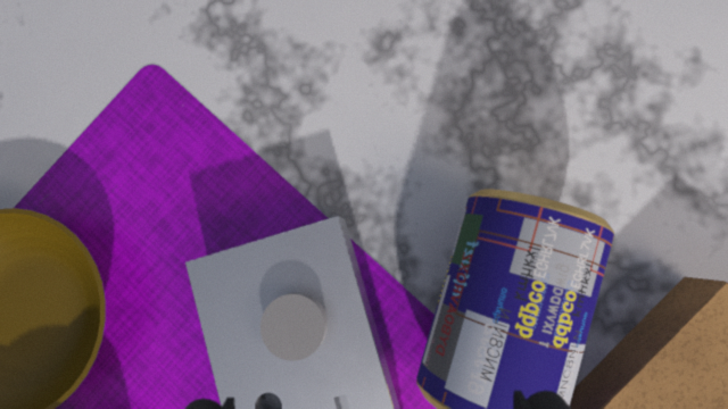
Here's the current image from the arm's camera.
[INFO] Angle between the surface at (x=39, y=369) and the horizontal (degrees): 24°
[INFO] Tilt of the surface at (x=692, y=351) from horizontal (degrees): 0°
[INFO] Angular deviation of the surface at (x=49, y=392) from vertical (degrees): 42°
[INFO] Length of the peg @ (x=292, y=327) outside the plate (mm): 10 millimeters
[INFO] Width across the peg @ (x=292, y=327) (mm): 35 millimeters
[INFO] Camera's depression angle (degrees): 83°
